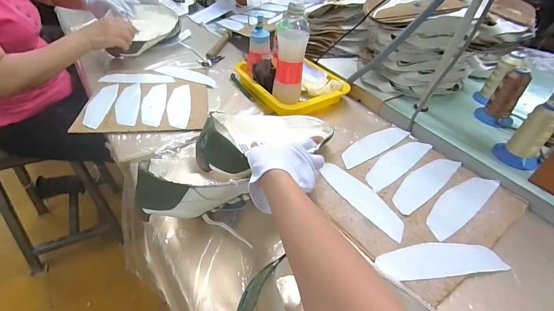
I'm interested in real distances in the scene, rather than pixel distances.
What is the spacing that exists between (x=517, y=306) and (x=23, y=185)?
1.445 m

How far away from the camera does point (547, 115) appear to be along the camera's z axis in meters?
0.502

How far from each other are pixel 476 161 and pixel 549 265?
18.9 centimetres

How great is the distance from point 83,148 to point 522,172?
43.64 inches

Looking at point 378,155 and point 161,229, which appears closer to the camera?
point 161,229

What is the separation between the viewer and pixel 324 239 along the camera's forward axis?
0.797 ft

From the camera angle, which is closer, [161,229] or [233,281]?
[233,281]

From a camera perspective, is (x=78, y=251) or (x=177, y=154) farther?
(x=78, y=251)

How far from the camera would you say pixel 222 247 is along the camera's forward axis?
1.391ft

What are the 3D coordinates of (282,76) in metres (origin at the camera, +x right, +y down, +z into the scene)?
(0.011, -0.164, 0.634)

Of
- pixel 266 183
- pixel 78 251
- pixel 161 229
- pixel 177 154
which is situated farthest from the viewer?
pixel 78 251

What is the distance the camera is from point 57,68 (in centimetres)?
68.4

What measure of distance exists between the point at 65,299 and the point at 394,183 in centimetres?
116.2

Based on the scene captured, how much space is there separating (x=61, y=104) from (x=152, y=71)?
30.2 cm

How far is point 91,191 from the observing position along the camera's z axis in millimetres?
1035

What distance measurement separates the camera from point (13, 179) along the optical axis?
3.473 feet

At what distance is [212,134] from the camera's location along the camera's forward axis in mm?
472

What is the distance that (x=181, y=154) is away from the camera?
1.838ft

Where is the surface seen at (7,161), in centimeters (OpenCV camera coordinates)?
(-77.4, 1.6, 82.8)

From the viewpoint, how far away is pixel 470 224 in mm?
475

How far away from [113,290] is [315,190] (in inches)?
36.55

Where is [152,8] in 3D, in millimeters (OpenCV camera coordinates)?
(-376, -443, 902)

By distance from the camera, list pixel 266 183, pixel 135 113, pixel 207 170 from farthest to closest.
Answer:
pixel 135 113 → pixel 207 170 → pixel 266 183
